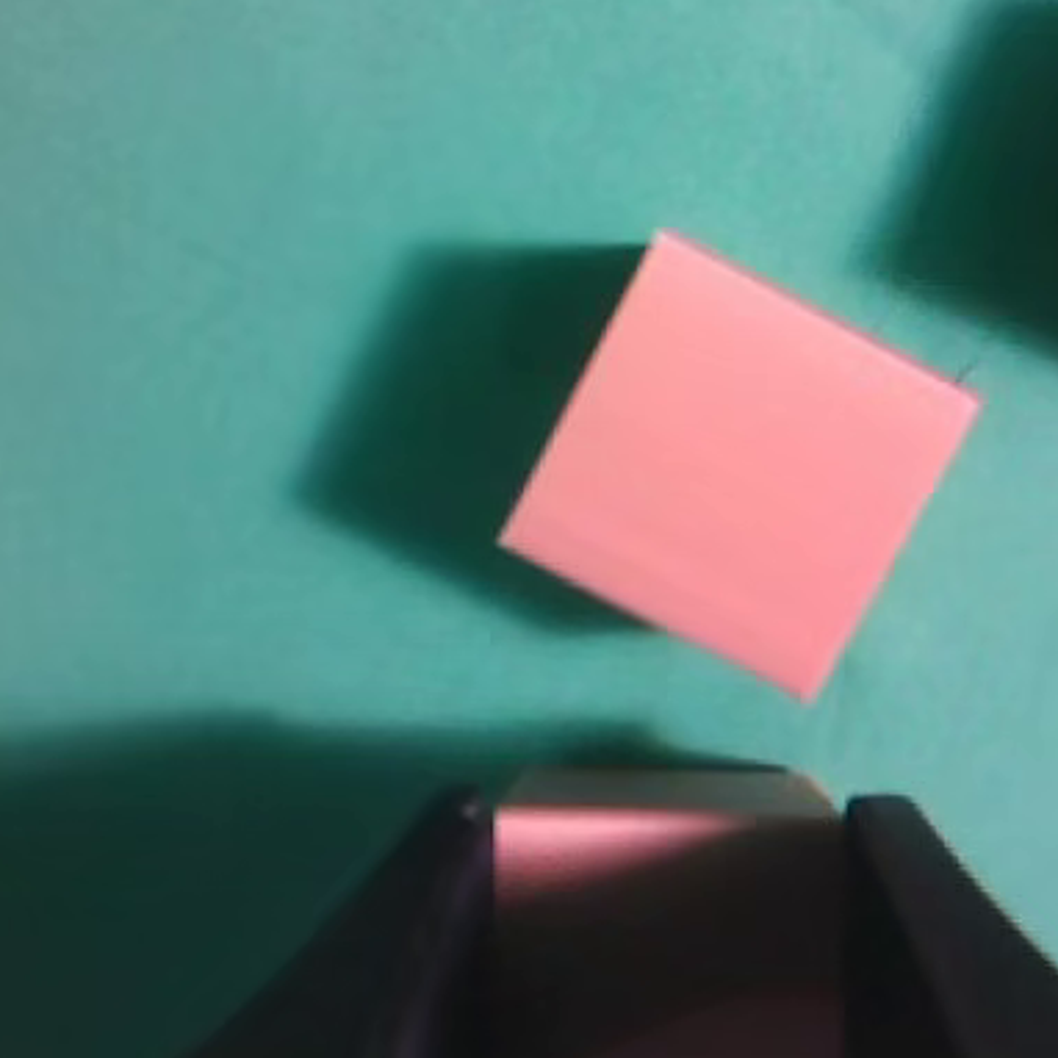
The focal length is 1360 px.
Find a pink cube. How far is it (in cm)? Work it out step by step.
Pixel: (743, 461)
Edge pixels: (580, 386), (895, 549)
Span in the image = √((895 - 580)² + (549 - 386)²) = 355 px
Actual span ≈ 2.9 cm
Distance = focal length × actual span / span in the image = 1360 × 2.9 / 355 = 11.1 cm
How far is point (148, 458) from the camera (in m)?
0.14
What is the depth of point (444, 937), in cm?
9.4
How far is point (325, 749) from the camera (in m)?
0.15
